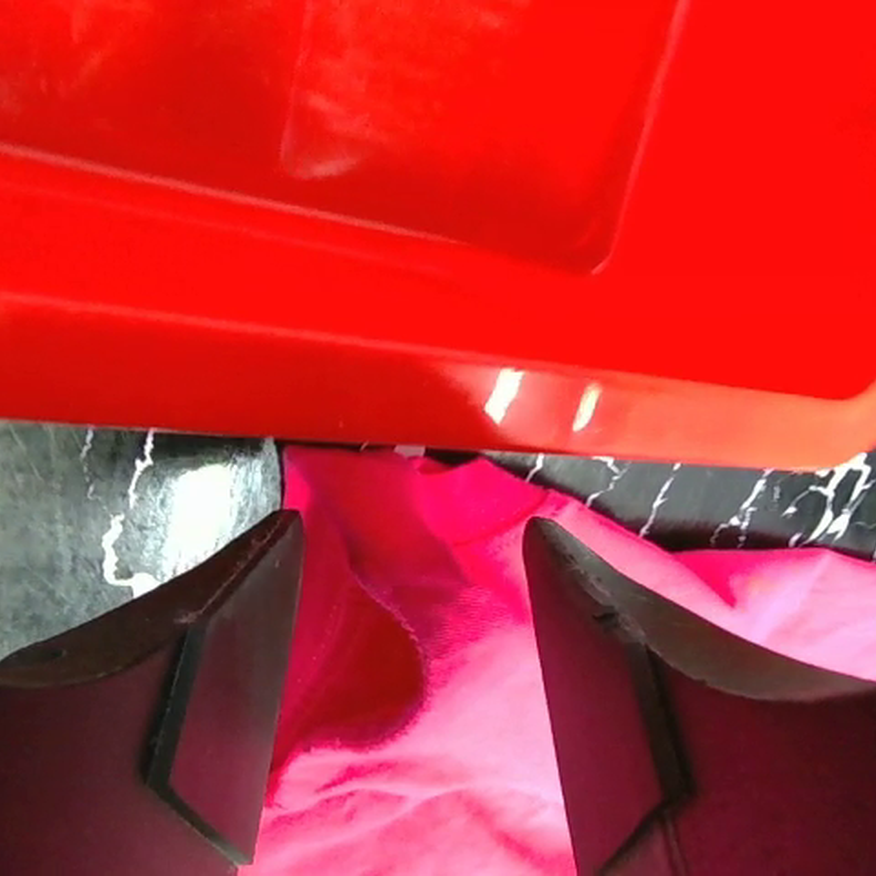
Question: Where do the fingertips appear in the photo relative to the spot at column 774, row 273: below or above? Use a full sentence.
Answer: The fingertips appear below the spot at column 774, row 273 in the photo.

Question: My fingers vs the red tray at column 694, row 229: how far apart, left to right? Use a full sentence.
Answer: The left/right gap between the gripper fingers and the red tray measures 60 millimeters to the right.

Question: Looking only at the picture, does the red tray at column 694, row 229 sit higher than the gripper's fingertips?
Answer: Yes.

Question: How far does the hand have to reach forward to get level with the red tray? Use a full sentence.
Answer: The approach depth from the fingertips to the red tray is about 53 millimeters.

